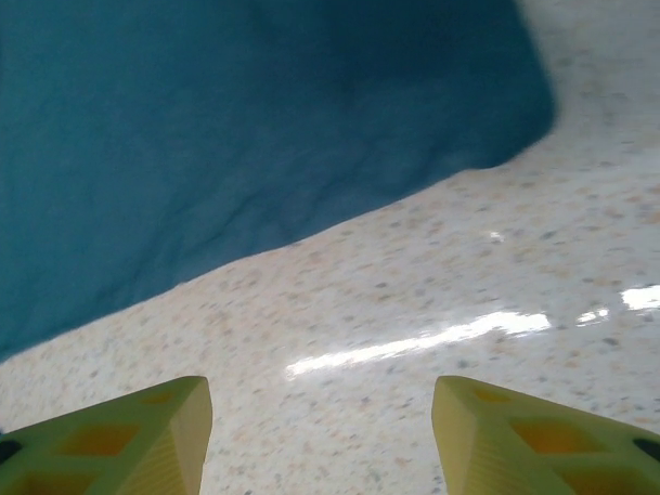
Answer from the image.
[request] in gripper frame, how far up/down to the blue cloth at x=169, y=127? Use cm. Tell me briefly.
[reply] Shift 3.7 cm up.
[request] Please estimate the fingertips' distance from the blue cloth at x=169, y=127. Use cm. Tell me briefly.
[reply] Estimated at 12.8 cm.
